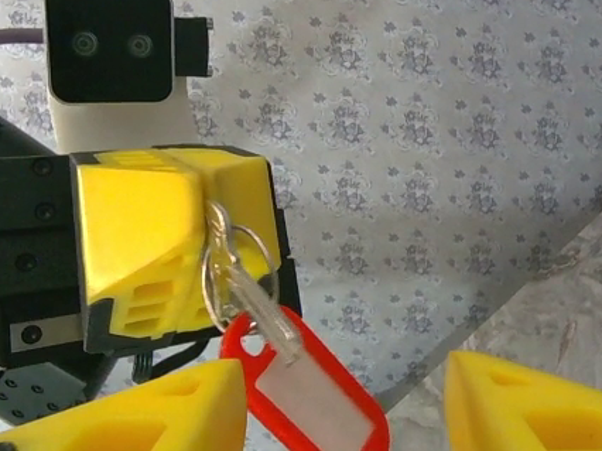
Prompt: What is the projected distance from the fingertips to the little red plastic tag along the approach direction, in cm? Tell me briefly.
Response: Roughly 1.3 cm ahead of the tips.

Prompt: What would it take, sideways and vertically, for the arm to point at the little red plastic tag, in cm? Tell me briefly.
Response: I'd say 0.7 cm to the left and 1.9 cm down.

